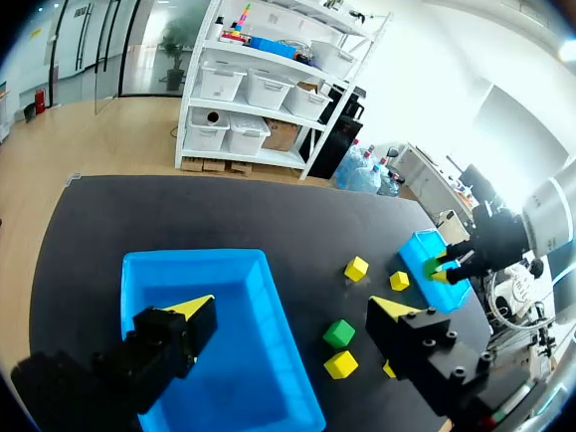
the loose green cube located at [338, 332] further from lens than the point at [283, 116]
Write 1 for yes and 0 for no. 0
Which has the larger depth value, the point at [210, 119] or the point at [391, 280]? The point at [210, 119].
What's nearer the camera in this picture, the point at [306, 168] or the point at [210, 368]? The point at [210, 368].
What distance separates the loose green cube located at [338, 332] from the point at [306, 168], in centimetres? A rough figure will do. ~174cm.
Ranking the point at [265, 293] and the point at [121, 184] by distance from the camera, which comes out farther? The point at [121, 184].
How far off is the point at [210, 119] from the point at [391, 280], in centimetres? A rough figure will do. ~144cm.
